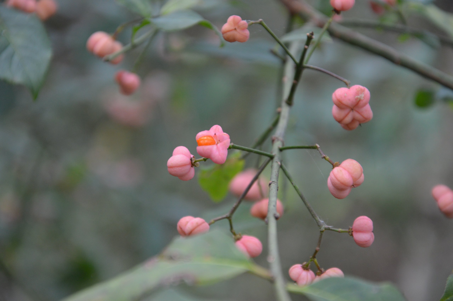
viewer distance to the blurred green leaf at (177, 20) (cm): 18
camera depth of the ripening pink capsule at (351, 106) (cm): 15
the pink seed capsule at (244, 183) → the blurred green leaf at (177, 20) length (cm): 7
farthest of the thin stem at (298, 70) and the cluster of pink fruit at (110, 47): cluster of pink fruit
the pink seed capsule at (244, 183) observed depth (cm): 21
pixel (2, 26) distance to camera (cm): 18
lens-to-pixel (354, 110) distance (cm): 16
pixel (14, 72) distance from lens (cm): 17
